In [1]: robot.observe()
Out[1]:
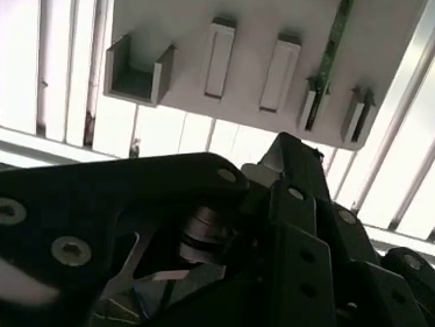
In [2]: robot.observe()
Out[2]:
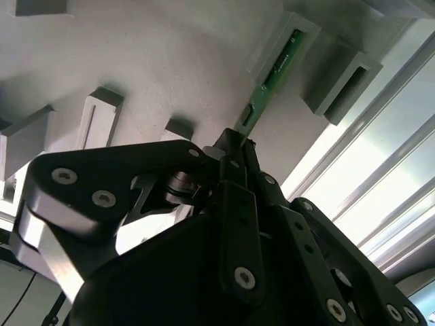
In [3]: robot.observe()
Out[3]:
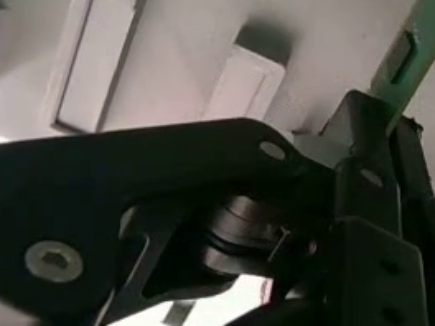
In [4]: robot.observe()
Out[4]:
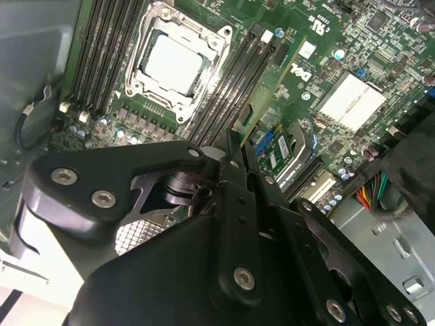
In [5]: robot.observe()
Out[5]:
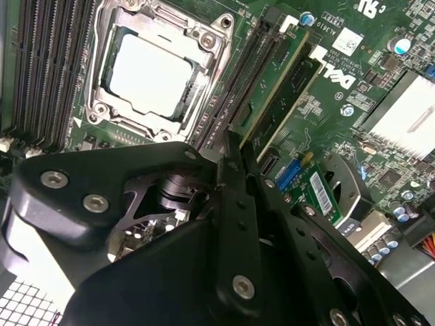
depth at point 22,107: 0.193 m
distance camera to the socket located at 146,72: 0.170 m
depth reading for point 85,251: 0.070 m
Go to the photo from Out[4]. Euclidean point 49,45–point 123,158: 0.196 m
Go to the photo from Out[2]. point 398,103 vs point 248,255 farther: point 398,103
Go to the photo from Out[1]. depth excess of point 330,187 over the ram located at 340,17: 0.082 m
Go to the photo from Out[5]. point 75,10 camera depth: 0.159 m
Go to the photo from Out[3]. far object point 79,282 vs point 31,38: point 31,38
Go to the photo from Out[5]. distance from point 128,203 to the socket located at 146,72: 0.101 m
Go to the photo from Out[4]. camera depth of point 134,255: 0.066 m
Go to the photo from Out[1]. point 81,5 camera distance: 0.350 m
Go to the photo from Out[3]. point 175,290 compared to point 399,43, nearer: point 175,290
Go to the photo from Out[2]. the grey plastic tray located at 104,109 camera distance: 0.157 m
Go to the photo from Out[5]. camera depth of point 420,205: 0.217 m
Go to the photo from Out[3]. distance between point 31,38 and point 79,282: 0.160 m
